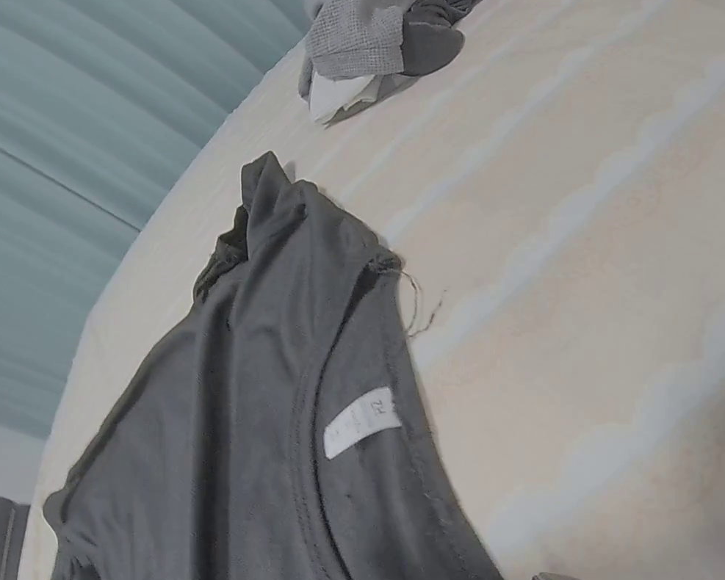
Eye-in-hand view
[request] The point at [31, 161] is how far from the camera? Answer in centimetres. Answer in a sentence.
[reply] The image puts the point at [31, 161] at a depth of 118.7cm.
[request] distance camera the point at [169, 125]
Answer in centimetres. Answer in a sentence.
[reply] From the lens, the point at [169, 125] is about 133.8cm away.
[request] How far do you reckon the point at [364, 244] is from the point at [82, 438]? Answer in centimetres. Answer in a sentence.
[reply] The vector from the point at [364, 244] to the point at [82, 438] has a length of 58.2cm.
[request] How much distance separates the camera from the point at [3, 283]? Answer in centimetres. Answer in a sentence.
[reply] From where the picture was taken, the point at [3, 283] is about 134.7cm away.
